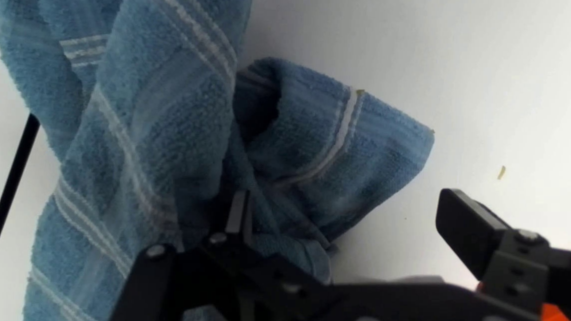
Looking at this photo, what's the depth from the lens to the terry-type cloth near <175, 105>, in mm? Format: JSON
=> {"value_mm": 123}
